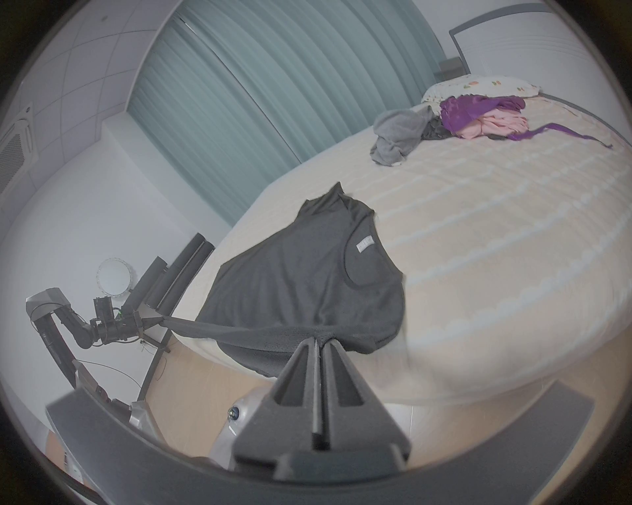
I want the one farther from the camera, pixel (328, 140) or pixel (347, 168).
pixel (328, 140)
Depth to pixel (226, 164), please. (in centimetres) Digits only.
181.8
Tell me the distance from the viewpoint to pixel (345, 206). (in centimetres) Digits only.
40.9
Report the depth value at pixel (203, 181). (in centimetres) Digits only.
204.5
Depth to pixel (245, 383), please. (in centimetres) Digits only.
71.5
How far does pixel (447, 318) lie from the point of view of this shot, in centimetres? Digits only.
14.5
